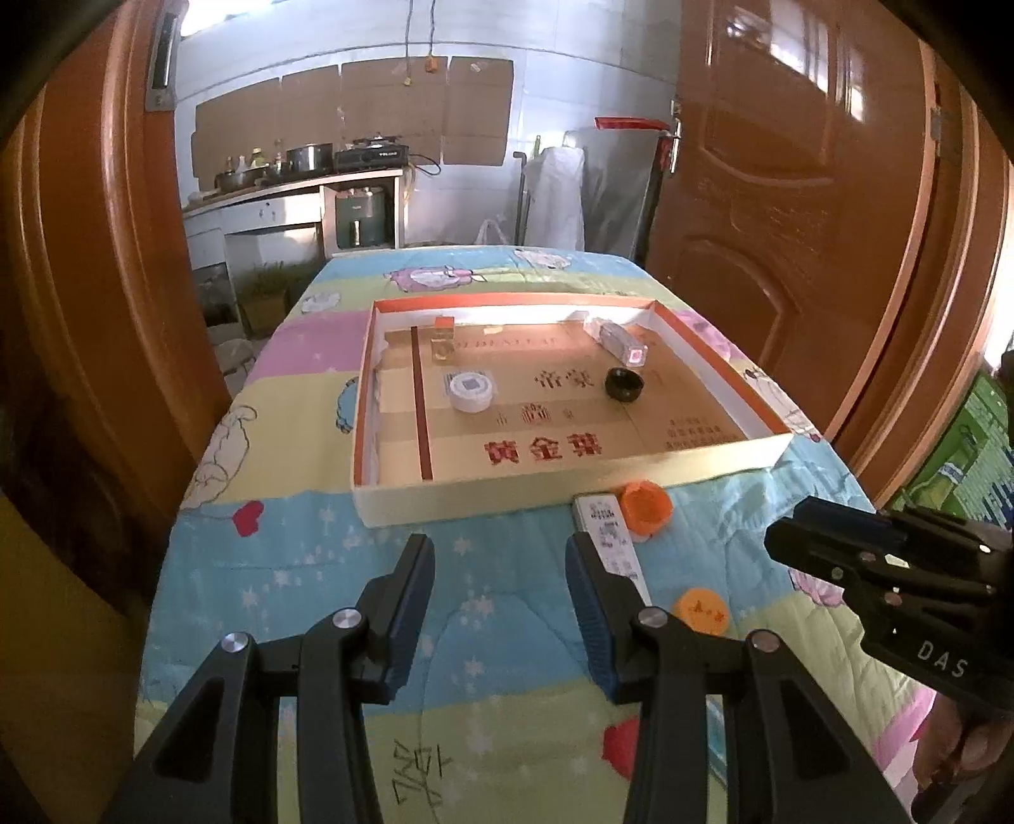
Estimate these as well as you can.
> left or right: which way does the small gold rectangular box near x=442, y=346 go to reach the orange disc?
Right.
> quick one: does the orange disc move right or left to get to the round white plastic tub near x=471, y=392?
Left.
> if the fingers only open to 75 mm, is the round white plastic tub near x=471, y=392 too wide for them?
Nope.
